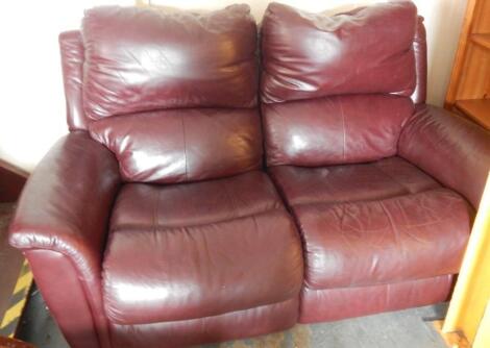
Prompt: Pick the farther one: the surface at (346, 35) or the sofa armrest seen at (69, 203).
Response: the surface at (346, 35)

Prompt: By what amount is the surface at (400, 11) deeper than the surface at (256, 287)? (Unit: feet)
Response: 1.5 ft

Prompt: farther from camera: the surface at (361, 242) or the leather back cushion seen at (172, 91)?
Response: the leather back cushion seen at (172, 91)

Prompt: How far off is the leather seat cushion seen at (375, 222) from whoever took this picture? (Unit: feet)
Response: 6.3 ft

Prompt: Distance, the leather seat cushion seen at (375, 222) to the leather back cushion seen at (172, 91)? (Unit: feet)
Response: 2.8 ft

